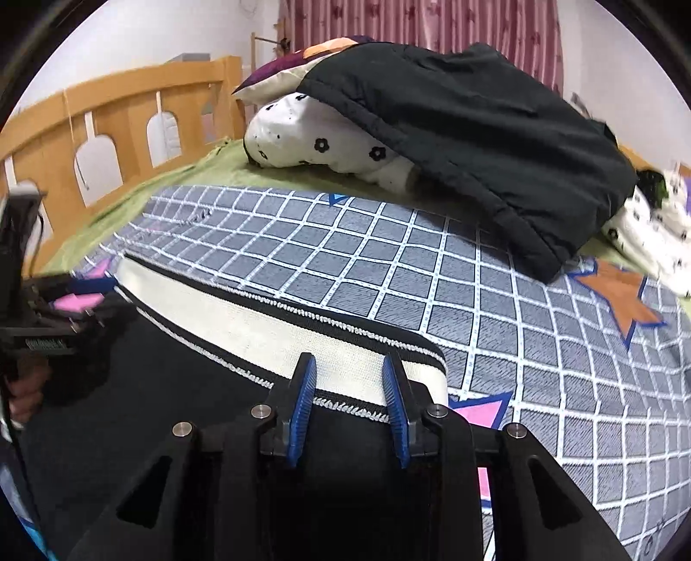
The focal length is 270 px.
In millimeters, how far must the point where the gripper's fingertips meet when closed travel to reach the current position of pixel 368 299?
105

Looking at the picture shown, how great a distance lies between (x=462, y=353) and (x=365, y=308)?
87mm

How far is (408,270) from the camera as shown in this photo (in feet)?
0.842

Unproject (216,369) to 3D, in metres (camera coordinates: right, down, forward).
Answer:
(-0.068, 0.038, 0.120)

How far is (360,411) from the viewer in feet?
0.331

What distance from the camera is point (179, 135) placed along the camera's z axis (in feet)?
2.022

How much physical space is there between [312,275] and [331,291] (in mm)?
30

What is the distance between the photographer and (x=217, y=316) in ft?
0.445

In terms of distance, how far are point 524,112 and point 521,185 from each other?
0.112 m

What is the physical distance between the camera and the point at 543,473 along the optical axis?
0.045m

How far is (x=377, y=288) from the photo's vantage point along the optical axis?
23.8 centimetres

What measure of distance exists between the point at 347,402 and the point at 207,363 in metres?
0.077

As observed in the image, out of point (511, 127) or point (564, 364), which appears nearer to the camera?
point (564, 364)

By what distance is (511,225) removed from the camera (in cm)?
23.8

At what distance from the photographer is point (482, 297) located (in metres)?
0.227

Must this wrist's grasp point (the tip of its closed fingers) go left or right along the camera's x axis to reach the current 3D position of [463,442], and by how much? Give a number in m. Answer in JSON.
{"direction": "right", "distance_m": 0.031}

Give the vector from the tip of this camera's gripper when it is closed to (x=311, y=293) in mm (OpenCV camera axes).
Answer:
(-35, -37, 105)

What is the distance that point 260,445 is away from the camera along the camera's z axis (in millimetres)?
64

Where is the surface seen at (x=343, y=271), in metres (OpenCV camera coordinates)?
(-0.006, -0.022, 0.259)

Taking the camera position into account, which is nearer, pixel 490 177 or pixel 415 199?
pixel 490 177

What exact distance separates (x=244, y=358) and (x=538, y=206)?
30.5 centimetres

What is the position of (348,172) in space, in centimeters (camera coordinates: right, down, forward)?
(-0.3, -21.4, 43.3)

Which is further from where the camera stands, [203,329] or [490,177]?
[490,177]

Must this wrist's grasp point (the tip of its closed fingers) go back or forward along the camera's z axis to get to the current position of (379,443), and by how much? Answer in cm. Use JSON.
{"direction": "back", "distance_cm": 3.8}

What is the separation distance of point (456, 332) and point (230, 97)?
42.40 inches

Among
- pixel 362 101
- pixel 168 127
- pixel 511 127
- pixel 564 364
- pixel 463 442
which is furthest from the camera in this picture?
pixel 168 127

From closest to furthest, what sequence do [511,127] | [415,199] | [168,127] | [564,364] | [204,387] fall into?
1. [204,387]
2. [564,364]
3. [511,127]
4. [415,199]
5. [168,127]
